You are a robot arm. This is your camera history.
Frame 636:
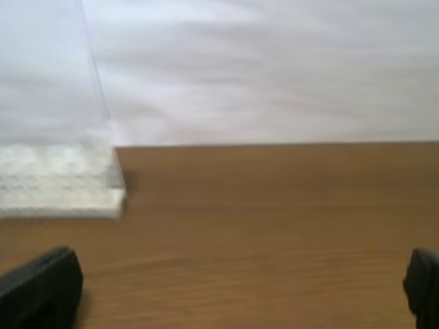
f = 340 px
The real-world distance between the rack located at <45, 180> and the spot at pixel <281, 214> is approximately 33 cm.
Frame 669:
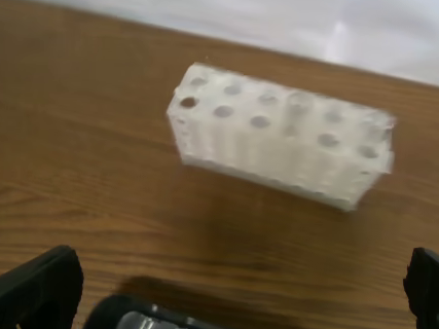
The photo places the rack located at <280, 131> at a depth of 26 cm.
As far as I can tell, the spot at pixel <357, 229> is 32 cm from the camera.
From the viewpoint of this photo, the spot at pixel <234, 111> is 27 cm away.
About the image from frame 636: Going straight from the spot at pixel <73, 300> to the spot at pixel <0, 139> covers 66 cm.
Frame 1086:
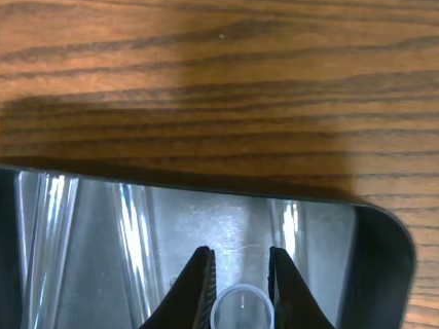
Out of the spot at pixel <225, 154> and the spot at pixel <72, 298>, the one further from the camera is the spot at pixel <72, 298>.
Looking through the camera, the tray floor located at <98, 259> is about 18 cm away.
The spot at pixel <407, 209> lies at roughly 15 cm from the camera.
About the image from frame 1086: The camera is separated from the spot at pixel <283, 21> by 14 cm.
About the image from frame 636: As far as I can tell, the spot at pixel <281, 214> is 49 cm from the camera.
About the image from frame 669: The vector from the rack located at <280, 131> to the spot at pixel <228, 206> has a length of 10 cm.
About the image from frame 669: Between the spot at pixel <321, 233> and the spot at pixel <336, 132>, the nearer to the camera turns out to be the spot at pixel <336, 132>.
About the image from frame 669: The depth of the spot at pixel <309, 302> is 29 cm.
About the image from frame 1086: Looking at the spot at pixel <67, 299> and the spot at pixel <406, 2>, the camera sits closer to the spot at pixel <406, 2>.
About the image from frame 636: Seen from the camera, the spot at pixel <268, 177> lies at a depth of 56 cm.
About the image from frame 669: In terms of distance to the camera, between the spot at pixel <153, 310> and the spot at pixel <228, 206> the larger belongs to the spot at pixel <228, 206>.
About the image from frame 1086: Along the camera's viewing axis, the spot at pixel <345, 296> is 16 cm out.
